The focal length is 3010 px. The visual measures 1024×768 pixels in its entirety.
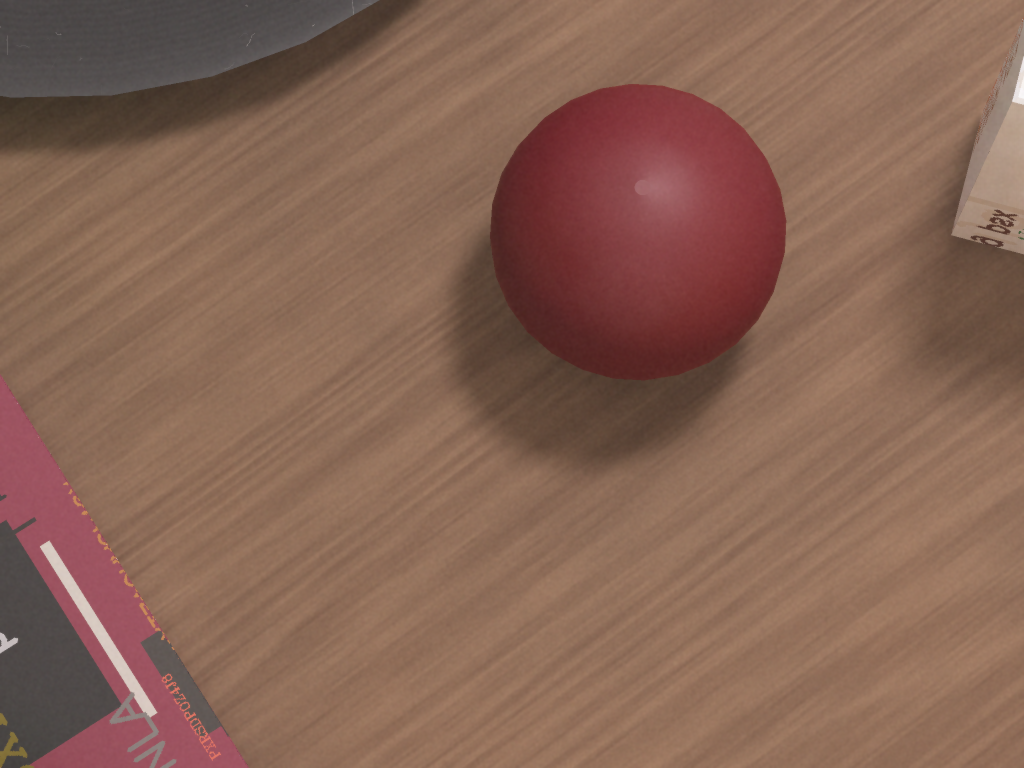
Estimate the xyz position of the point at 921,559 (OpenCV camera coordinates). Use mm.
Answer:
(80, 34, 590)

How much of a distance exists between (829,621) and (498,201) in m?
0.105

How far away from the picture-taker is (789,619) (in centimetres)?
58.7

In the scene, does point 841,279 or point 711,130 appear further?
point 841,279

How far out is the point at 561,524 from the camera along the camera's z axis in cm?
59.2

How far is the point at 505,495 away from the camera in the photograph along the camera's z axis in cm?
59.4

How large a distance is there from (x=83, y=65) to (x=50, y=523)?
9.2 centimetres

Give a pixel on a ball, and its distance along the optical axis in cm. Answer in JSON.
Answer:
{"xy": [637, 232], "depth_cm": 54.9}

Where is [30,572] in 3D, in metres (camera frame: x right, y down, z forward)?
(-0.092, 0.036, 0.575)

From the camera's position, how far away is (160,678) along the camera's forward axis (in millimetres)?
570

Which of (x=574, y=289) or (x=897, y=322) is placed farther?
(x=897, y=322)

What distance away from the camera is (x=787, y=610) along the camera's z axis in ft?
1.928

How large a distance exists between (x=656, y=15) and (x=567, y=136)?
69 millimetres

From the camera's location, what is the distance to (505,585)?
1.934 feet

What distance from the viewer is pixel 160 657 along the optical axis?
571 mm

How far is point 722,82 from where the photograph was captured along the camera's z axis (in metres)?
0.614

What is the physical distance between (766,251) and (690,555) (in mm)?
66
